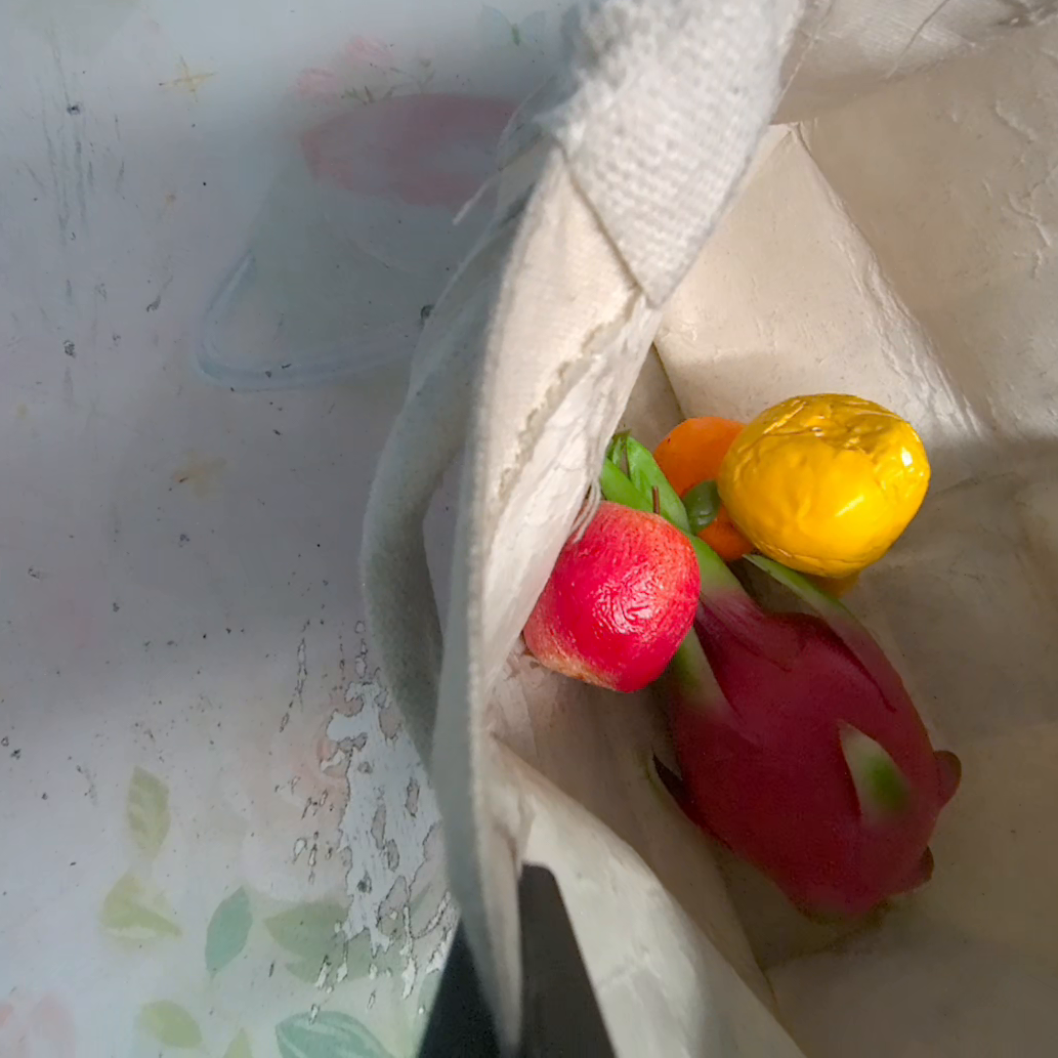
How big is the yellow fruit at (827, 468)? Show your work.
Physical size ≈ 5.3 cm
Endpoints: (774, 558), (868, 400)
Apparent size = √((868 - 774)² + (558 - 400)²) = 184 px
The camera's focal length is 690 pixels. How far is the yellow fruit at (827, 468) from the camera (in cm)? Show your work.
Depth = focal length · physical size / apparent size = 690 · 5.3 / 184 = 19.9 cm
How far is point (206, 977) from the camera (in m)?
0.260
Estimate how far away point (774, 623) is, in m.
0.212
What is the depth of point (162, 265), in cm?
34.3
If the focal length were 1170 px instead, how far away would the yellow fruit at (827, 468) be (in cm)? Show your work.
Depth = focal length · physical size / apparent size = 1170 · 5.3 / 184 = 33.7 cm
